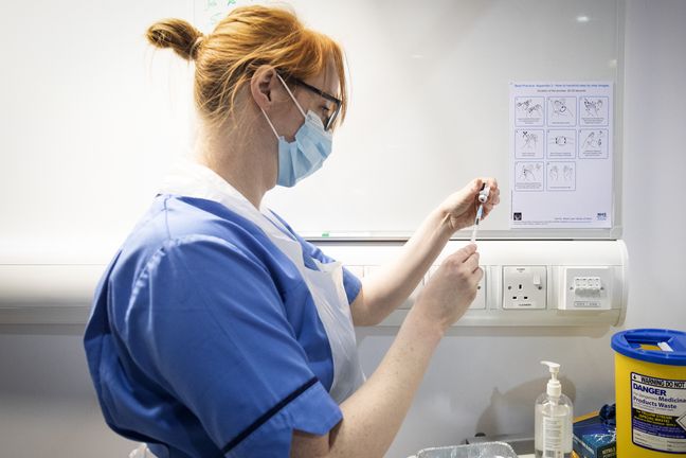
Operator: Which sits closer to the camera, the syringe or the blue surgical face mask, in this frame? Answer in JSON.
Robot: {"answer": "blue surgical face mask"}
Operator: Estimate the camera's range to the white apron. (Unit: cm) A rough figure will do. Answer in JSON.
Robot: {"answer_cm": 77}
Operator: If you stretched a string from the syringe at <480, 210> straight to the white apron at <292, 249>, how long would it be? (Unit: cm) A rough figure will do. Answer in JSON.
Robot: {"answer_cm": 32}
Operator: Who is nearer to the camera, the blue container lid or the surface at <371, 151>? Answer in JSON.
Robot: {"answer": "blue container lid"}
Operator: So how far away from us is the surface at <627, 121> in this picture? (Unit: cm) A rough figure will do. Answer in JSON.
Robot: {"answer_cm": 107}
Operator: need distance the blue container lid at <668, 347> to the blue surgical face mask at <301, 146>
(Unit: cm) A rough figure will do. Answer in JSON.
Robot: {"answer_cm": 61}
